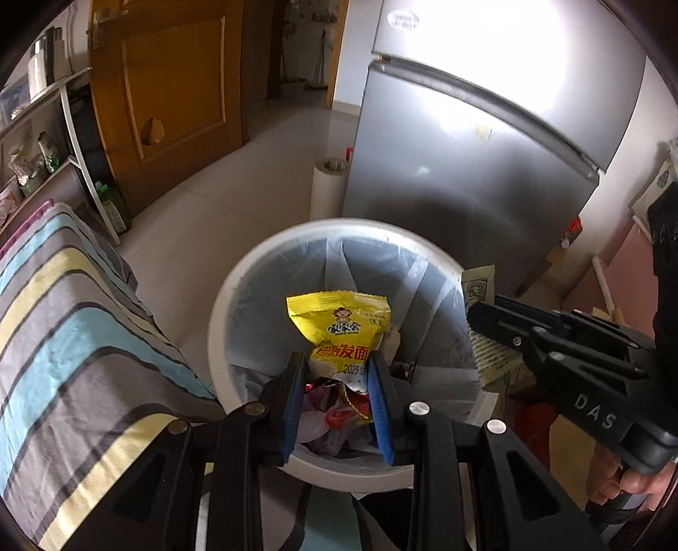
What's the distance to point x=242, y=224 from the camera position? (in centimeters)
92.1 cm
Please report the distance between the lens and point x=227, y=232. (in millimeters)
888 mm
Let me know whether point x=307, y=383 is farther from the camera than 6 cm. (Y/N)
Y
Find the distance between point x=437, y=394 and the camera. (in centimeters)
23.2 cm
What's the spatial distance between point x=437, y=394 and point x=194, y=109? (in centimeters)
135.2 cm
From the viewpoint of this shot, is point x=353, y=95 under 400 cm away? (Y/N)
Y
